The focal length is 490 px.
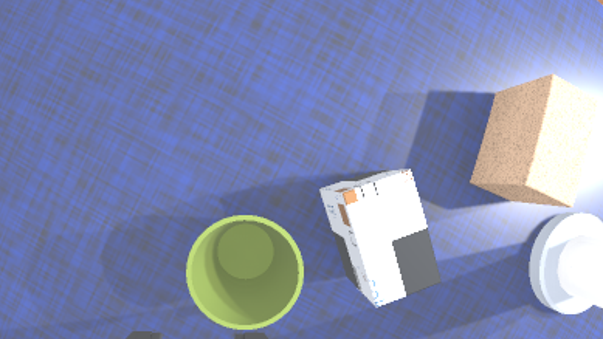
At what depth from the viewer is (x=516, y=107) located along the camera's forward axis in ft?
1.140

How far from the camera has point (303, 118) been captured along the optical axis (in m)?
0.375

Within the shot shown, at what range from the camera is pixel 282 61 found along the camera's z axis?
37.4 centimetres

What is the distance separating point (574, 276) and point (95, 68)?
42.1cm

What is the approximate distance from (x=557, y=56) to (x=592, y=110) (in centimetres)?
11.3

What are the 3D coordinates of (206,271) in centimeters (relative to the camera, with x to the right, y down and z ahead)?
(-6.3, 6.9, 31.7)

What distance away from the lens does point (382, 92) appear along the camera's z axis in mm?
382

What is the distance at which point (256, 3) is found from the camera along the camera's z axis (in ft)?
1.223

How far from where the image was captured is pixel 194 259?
0.281m

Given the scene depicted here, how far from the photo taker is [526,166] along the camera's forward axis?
30.9 cm

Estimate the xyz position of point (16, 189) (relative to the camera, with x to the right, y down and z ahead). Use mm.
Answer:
(-231, 14, 348)

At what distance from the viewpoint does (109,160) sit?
14.09 inches

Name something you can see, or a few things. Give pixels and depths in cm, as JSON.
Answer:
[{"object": "cup", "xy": [245, 271], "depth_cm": 36.4}, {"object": "box", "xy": [382, 234], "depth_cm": 28.5}]
